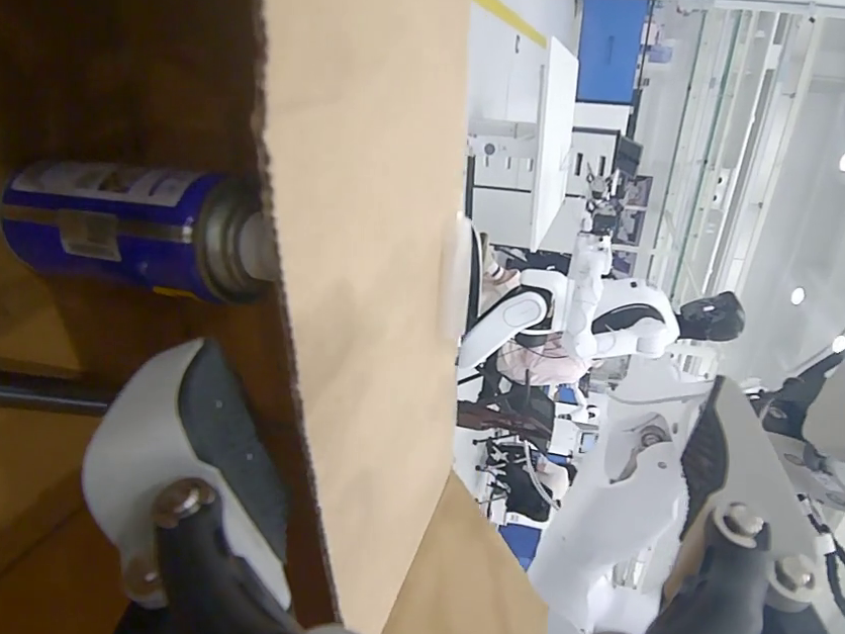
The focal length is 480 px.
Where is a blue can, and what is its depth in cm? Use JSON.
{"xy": [165, 231], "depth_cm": 14.6}
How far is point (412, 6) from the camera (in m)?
0.115
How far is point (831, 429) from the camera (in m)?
0.208
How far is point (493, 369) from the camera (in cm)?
273.6
